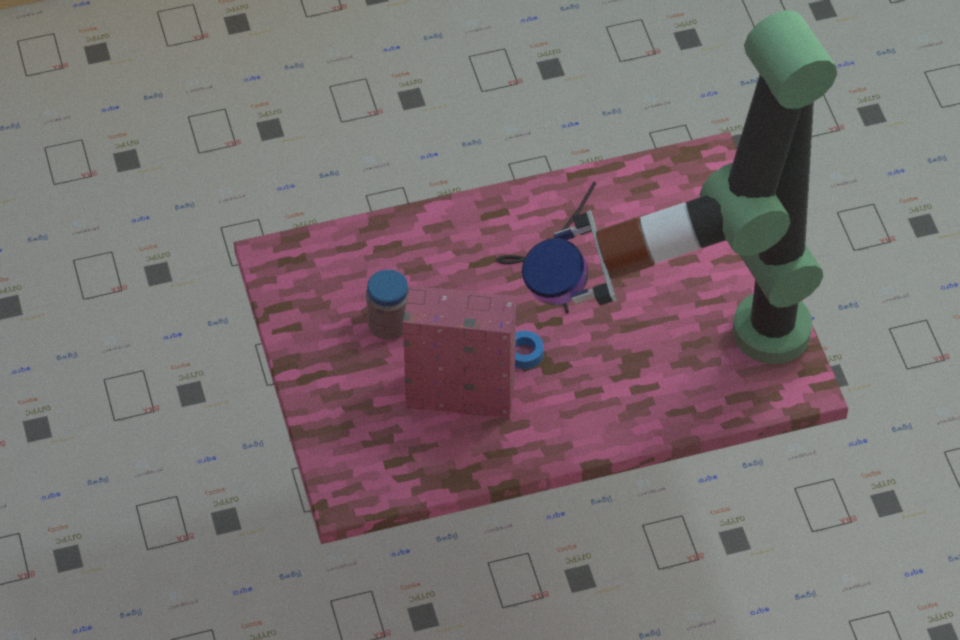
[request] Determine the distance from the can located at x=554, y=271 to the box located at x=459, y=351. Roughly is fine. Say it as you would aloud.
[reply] twenty-four centimetres
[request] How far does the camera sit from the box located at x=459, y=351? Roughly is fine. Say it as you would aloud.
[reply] four hundred eighteen centimetres
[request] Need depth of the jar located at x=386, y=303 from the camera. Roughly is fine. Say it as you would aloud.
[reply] four hundred thirty-one centimetres
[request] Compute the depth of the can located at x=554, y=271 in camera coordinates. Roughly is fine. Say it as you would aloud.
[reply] four hundred one centimetres
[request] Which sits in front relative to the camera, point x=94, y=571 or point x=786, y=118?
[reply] point x=786, y=118
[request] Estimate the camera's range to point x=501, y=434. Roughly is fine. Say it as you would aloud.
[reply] four hundred twenty-eight centimetres
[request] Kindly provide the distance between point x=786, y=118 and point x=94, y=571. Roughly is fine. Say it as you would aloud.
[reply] one hundred seventy centimetres
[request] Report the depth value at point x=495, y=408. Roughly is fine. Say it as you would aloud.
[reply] four hundred twenty-eight centimetres
